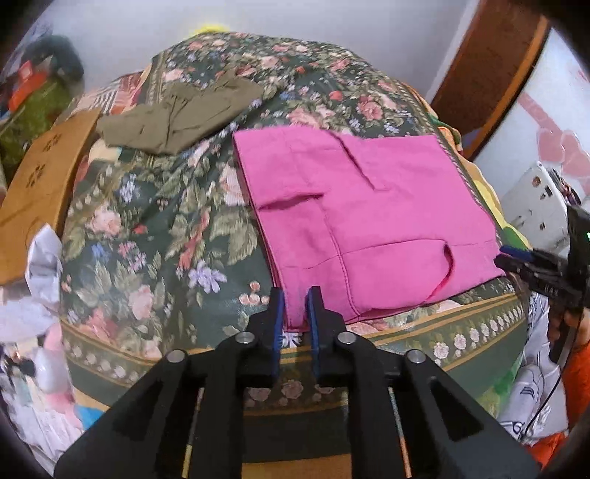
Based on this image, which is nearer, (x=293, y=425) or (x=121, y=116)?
(x=293, y=425)

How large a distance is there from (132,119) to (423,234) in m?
0.515

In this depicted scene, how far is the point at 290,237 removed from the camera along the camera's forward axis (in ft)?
0.470

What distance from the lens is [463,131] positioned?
1.548 metres

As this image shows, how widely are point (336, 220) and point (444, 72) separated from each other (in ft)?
8.537

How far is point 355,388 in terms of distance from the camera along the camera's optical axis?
53 mm

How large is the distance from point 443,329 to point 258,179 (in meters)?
0.167

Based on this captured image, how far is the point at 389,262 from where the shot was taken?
13.0 centimetres

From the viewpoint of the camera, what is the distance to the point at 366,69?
49.4 centimetres

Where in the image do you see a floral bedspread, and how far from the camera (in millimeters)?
[155,228], 249 millimeters

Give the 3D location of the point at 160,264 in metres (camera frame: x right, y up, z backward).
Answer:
(-0.143, -0.029, -0.208)

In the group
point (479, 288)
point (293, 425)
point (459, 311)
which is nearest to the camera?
point (293, 425)

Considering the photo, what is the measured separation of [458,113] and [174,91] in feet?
7.720

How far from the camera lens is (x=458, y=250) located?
151mm

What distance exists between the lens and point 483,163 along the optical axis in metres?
1.033

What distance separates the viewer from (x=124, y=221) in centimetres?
23.5

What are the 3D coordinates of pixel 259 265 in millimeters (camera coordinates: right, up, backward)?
(-25, -20, -153)

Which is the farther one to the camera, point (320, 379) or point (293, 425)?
point (293, 425)

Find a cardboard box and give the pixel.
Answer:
(40, 184)
